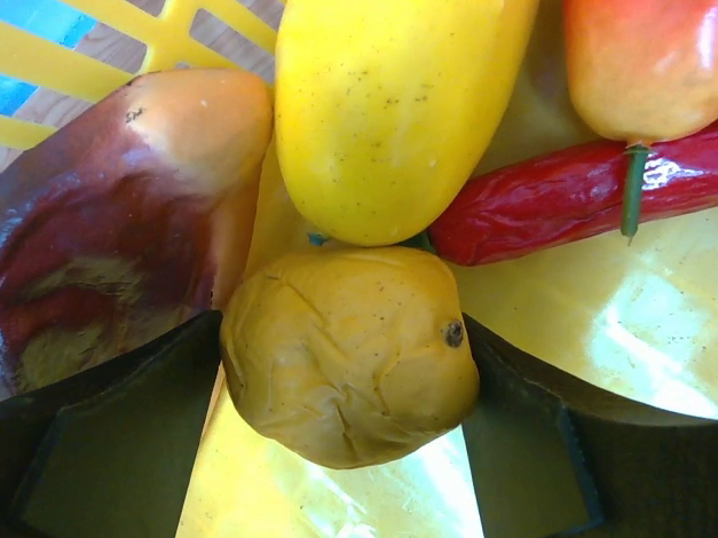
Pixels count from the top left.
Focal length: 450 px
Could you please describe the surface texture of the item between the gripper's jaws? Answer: Wrinkled and creased
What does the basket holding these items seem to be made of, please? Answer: Yellow plastic
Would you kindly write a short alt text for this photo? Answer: A gripper with dark jaws holds a yellow toy fruit among other imitation produce in a yellow basket.
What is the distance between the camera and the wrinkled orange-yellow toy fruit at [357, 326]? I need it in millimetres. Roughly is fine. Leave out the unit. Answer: 101
